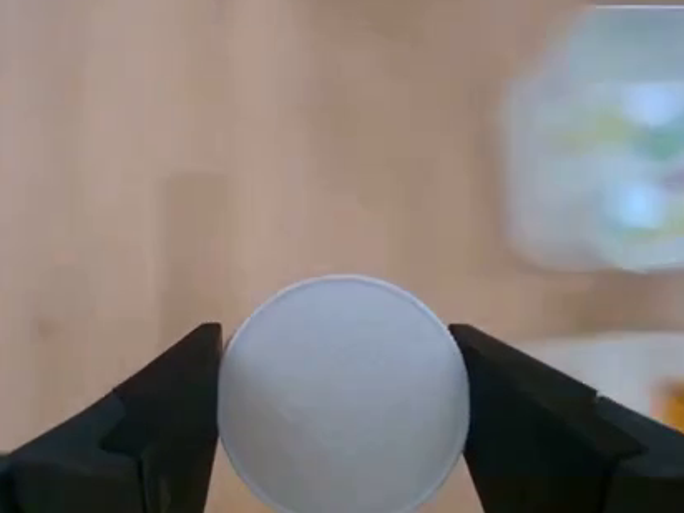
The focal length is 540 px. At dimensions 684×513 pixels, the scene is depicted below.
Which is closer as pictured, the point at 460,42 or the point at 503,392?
the point at 503,392

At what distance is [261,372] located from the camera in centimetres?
9.1

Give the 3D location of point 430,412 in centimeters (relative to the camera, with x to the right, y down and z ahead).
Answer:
(1.5, 2.6, 9.3)

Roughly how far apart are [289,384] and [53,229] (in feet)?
0.79

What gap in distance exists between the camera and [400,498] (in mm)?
90

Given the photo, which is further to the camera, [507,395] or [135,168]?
[135,168]

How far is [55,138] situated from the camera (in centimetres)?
28.4

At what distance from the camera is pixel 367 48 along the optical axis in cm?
34.9

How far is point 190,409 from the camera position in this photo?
0.258ft

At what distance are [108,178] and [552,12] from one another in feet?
1.05

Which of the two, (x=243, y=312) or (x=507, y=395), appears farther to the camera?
(x=243, y=312)

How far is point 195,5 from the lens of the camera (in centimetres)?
31.9

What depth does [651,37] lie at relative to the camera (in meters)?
0.33

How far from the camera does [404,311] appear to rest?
95mm

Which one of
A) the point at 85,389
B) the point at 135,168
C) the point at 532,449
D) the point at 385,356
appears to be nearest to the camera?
the point at 532,449

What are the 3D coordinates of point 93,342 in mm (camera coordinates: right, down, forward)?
(-134, 46, 275)

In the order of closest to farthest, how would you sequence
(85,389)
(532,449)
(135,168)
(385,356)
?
(532,449) → (385,356) → (85,389) → (135,168)

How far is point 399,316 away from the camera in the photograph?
0.10 metres

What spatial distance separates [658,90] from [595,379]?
18.3 centimetres

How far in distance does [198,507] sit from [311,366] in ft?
0.10

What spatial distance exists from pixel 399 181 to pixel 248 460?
10.67 inches

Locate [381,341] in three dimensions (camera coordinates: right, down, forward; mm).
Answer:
(6, 15, 94)

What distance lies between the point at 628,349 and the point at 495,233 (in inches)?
4.66
